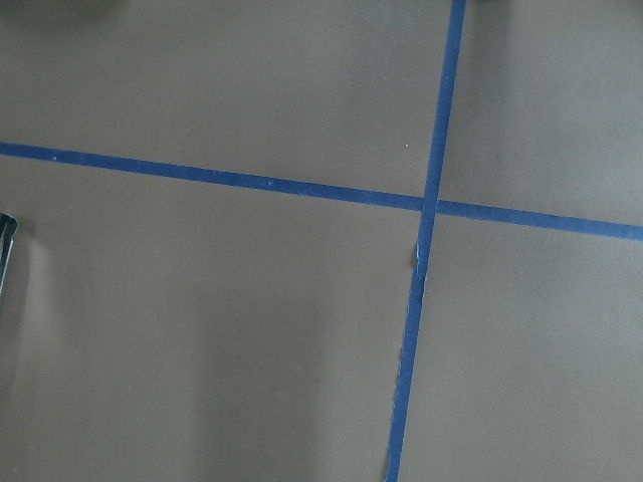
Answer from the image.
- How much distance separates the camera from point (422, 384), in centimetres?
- Approximately 33.5 centimetres.
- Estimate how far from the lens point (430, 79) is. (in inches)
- Approximately 13.4 inches.
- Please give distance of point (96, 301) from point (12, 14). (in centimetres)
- Approximately 23.8 centimetres.
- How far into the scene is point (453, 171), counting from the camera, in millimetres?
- Approximately 338 millimetres.
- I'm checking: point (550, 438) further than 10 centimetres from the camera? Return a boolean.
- True
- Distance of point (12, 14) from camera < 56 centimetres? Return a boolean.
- True
